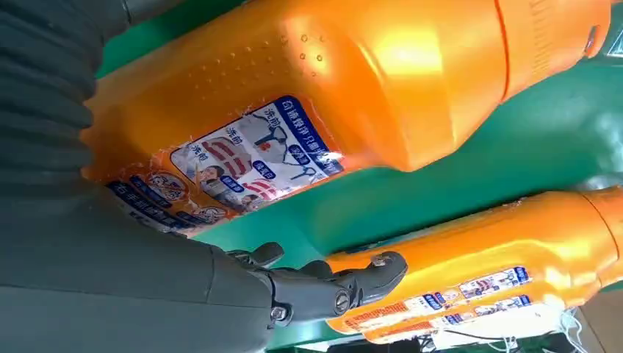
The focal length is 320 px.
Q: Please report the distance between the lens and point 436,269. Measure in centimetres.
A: Approximately 19.7 centimetres.
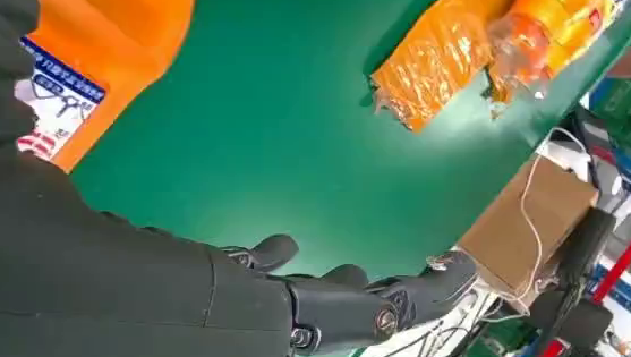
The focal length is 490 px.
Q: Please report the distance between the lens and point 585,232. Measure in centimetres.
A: Approximately 74.3 centimetres.
